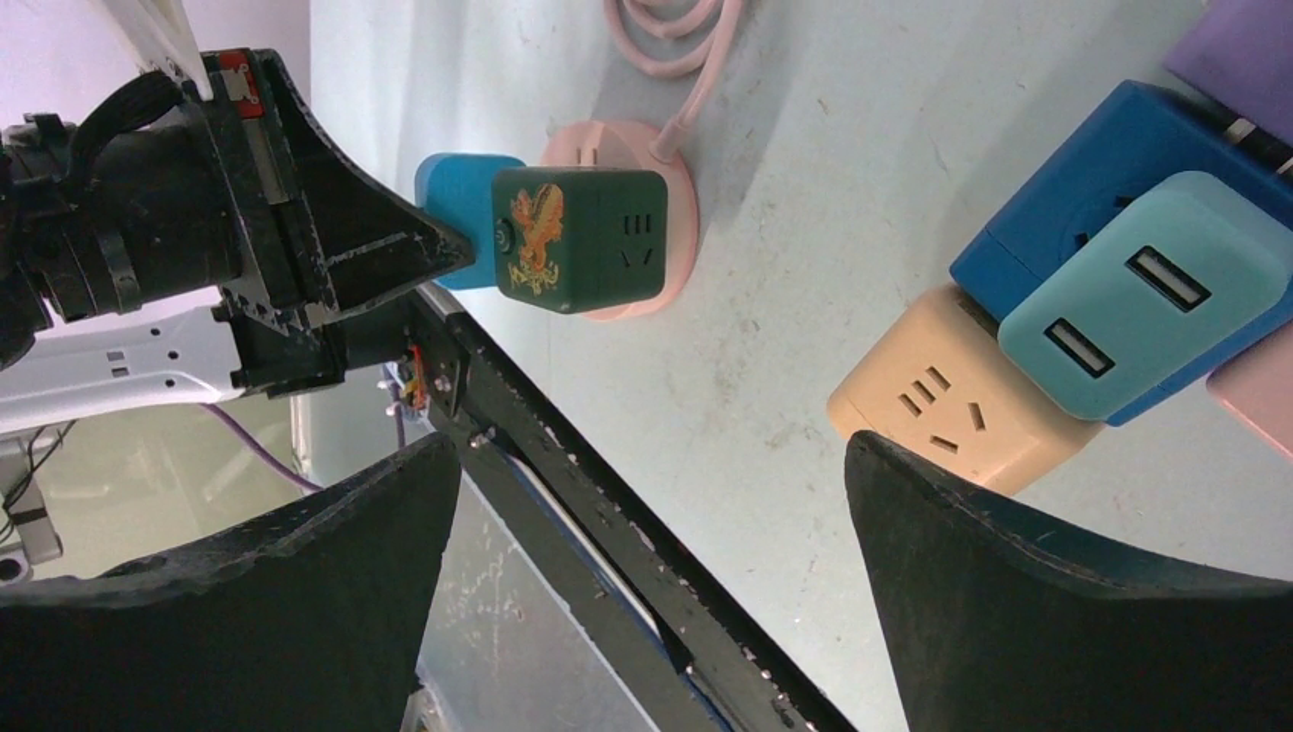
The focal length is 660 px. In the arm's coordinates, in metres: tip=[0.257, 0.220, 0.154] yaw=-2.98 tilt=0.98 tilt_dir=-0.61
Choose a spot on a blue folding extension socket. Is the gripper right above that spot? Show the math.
Blue folding extension socket: at (1147, 138)
Where the gripper would land: (853, 372)
Error right in the image ≈ 0.065 m
Error up in the image ≈ 0.066 m
Image right, in the arm's axes = (cos(yaw), sin(yaw)) = (cos(-2.98), sin(-2.98)) = (-0.987, -0.161)
Image up, in the arm's axes = (-sin(yaw), cos(yaw)) = (0.161, -0.987)
Move = error right * image right + error up * image up = 0.065 * (-0.987, -0.161) + 0.066 * (0.161, -0.987) = (-0.054, -0.076) m
Target = tip + move = (0.257, 0.220) + (-0.054, -0.076) = (0.203, 0.144) m
Length of the move = sqrt((-0.054)^2 + (-0.076)^2) = 0.093 m
Lined up (within 0.02 m)? 0.093 >= 0.02, so no
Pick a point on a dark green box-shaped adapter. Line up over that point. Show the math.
Dark green box-shaped adapter: at (581, 224)
Where the gripper would land: (853, 372)
Error right in the image ≈ -0.108 m
Error up in the image ≈ 0.043 m
Image right, in the arm's axes = (cos(yaw), sin(yaw)) = (cos(-2.98), sin(-2.98)) = (-0.987, -0.161)
Image up, in the arm's axes = (-sin(yaw), cos(yaw)) = (0.161, -0.987)
Move = error right * image right + error up * image up = -0.108 * (-0.987, -0.161) + 0.043 * (0.161, -0.987) = (0.114, -0.025) m
Target = tip + move = (0.257, 0.220) + (0.114, -0.025) = (0.371, 0.195) m
Length of the move = sqrt(0.114^2 + (-0.025)^2) = 0.117 m
Lined up before moving (within 0.02 m)? 0.117 >= 0.02, so no
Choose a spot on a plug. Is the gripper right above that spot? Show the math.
Plug: at (935, 389)
Where the gripper would land: (853, 372)
Error right in the image ≈ 0.028 m
Error up in the image ≈ 0.002 m
Image right, in the arm's axes = (cos(yaw), sin(yaw)) = (cos(-2.98), sin(-2.98)) = (-0.987, -0.161)
Image up, in the arm's axes = (-sin(yaw), cos(yaw)) = (0.161, -0.987)
Move = error right * image right + error up * image up = 0.028 * (-0.987, -0.161) + 0.002 * (0.161, -0.987) = (-0.027, -0.006) m
Target = tip + move = (0.257, 0.220) + (-0.027, -0.006) = (0.230, 0.214) m
Length of the move = sqrt((-0.027)^2 + (-0.006)^2) = 0.028 m
Lined up (within 0.02 m)? 0.028 >= 0.02, so no
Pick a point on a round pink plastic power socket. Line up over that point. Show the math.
Round pink plastic power socket: at (595, 144)
Where the gripper would land: (853, 372)
Error right in the image ≈ -0.162 m
Error up in the image ≈ 0.077 m
Image right, in the arm's axes = (cos(yaw), sin(yaw)) = (cos(-2.98), sin(-2.98)) = (-0.987, -0.161)
Image up, in the arm's axes = (-sin(yaw), cos(yaw)) = (0.161, -0.987)
Move = error right * image right + error up * image up = -0.162 * (-0.987, -0.161) + 0.077 * (0.161, -0.987) = (0.172, -0.050) m
Target = tip + move = (0.257, 0.220) + (0.172, -0.050) = (0.429, 0.170) m
Length of the move = sqrt(0.172^2 + (-0.050)^2) = 0.179 m
Lined up before moving (within 0.02 m)? 0.179 >= 0.02, so no
